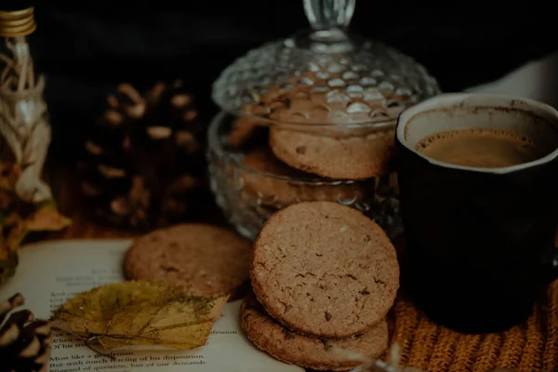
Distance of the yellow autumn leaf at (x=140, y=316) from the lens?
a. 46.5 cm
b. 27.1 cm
a
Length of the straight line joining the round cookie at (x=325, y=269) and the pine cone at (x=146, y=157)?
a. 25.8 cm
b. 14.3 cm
b
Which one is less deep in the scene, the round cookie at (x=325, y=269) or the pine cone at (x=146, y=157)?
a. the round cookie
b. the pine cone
a
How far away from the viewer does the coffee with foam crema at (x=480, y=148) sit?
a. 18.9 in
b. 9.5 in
a
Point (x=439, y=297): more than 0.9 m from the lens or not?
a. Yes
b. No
b
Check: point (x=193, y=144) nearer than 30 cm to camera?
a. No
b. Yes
a
